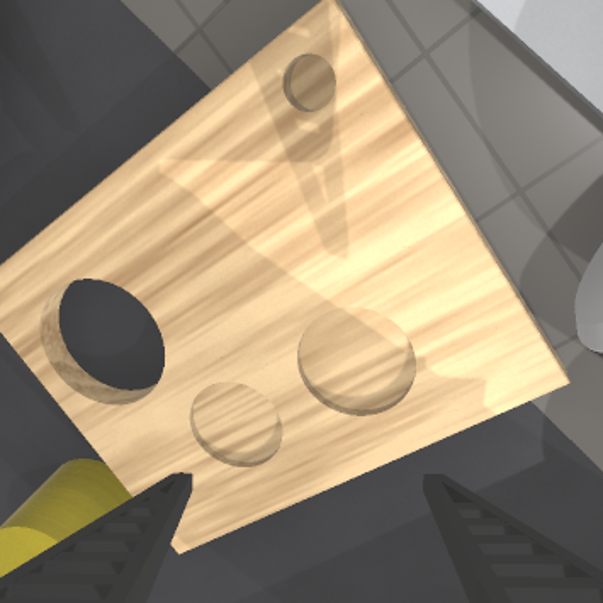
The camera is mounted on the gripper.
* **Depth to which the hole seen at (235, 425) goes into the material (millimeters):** 3
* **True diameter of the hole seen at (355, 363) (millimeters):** 35
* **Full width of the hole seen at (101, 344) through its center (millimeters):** 45
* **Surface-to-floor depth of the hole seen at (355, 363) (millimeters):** 4
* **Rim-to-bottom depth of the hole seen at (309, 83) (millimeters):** 8
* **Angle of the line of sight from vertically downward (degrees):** 24
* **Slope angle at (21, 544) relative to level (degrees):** 0
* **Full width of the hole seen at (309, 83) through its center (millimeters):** 14
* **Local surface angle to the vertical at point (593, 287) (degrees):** 0
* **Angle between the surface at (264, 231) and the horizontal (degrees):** 0
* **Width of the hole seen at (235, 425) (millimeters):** 32
